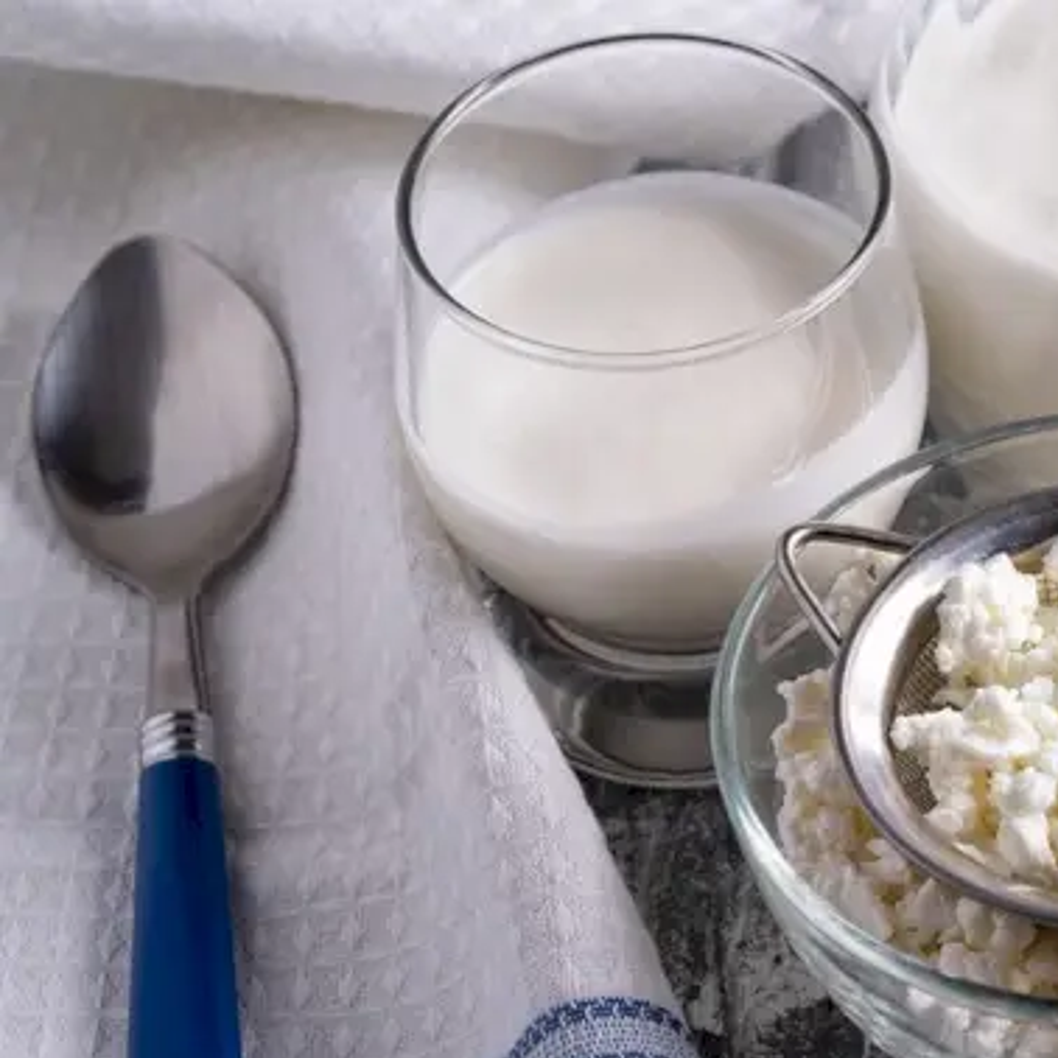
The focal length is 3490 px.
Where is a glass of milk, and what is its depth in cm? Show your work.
Position in the image: (650, 326)
Endpoints: (605, 645), (689, 40)
Size in the image = sqrt((689 - 605)**2 + (645 - 40)**2) = 611 px
Real size ~ 9.1 cm
Depth = focal length * real size / size in the image = 3490 * 9.1 / 611 = 52.0 cm
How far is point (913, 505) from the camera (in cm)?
51.3
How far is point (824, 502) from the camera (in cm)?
50.8
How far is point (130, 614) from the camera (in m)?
0.547
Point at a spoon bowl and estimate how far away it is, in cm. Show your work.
Position in the image: (163, 418)
Endpoints: (160, 239), (166, 600)
Size in the image = sqrt((166 - 160)**2 + (600 - 239)**2) = 361 px
Real size ~ 5.8 cm
Depth = focal length * real size / size in the image = 3490 * 5.8 / 361 = 56.1 cm
